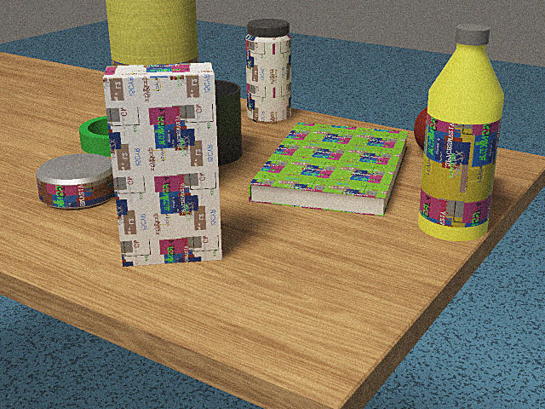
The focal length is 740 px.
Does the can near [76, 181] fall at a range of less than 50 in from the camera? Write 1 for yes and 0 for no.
1
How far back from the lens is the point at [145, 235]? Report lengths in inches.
26.3
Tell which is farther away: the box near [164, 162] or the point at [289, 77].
point at [289, 77]
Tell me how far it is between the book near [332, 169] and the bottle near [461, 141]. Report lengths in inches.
7.4
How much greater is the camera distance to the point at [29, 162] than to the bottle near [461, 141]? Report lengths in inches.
9.5
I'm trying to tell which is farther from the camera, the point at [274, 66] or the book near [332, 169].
point at [274, 66]
